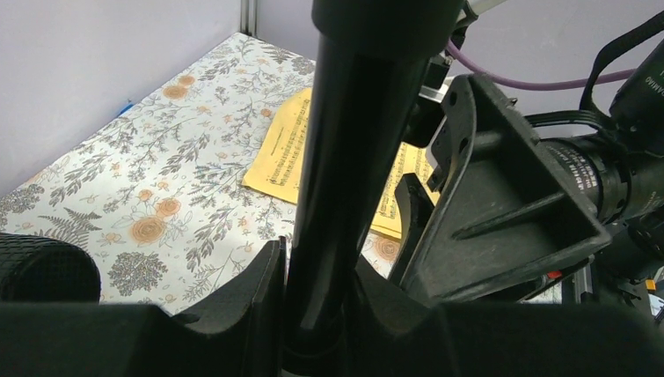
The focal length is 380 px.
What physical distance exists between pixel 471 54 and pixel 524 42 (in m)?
0.091

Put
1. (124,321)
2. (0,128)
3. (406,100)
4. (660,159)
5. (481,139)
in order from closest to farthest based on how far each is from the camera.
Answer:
1. (124,321)
2. (406,100)
3. (481,139)
4. (660,159)
5. (0,128)

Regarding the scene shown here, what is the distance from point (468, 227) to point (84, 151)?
561 millimetres

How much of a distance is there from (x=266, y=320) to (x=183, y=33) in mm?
714

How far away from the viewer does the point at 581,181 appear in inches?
7.73

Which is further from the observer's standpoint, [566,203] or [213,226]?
[213,226]

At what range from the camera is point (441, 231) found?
15.2cm

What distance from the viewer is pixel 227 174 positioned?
0.548 metres

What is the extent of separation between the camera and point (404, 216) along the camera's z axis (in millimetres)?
243

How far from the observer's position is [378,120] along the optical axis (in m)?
0.067

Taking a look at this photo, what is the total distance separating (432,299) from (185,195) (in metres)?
0.445

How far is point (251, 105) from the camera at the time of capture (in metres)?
0.666

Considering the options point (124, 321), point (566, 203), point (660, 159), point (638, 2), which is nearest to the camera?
point (124, 321)

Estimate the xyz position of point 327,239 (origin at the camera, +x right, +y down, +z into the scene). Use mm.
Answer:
(-1, 12, 88)

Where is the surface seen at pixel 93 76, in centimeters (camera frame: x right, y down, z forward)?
(-34.1, -16.1, 52.9)

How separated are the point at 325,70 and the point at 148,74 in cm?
66.8

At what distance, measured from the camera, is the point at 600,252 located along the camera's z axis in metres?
0.543

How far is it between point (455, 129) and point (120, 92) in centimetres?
57.3

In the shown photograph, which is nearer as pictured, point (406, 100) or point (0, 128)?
point (406, 100)

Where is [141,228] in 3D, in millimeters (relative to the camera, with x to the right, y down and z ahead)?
(-240, 50, 465)

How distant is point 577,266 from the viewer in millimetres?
166

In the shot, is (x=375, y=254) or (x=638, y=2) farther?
(x=638, y=2)

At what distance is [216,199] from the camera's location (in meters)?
0.515
